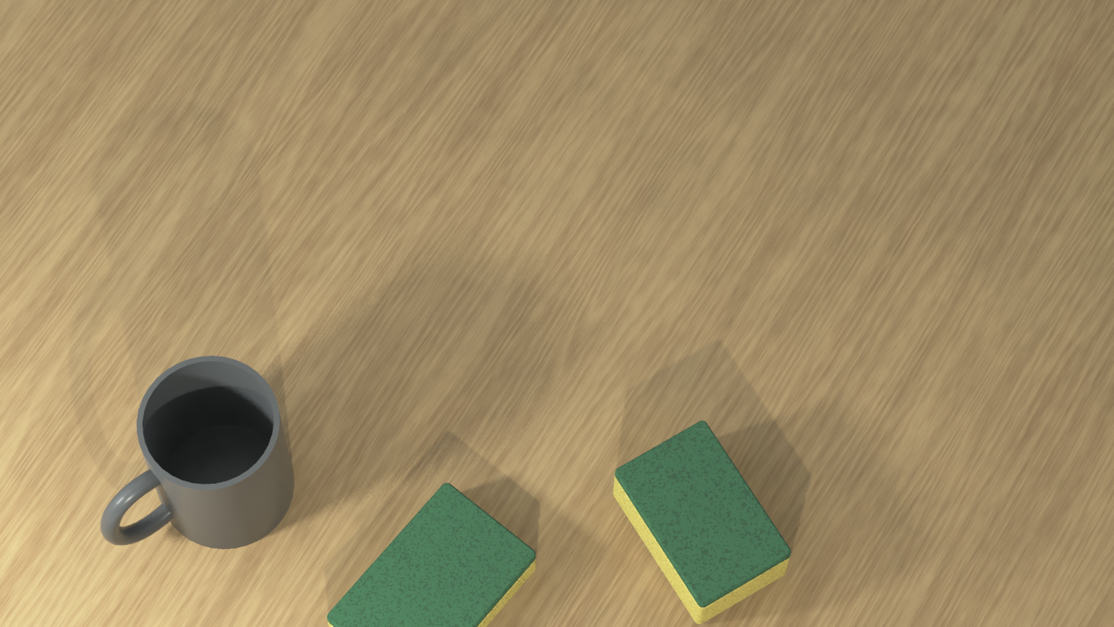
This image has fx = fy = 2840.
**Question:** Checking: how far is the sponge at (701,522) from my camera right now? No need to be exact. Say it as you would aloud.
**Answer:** one hundred forty-eight centimetres

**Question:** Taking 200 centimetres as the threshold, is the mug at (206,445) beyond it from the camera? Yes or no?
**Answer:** no

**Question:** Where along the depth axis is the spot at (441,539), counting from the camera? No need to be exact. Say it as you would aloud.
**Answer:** one hundred forty-nine centimetres

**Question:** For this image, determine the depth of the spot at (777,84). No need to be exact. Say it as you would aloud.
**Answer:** one hundred sixty-two centimetres

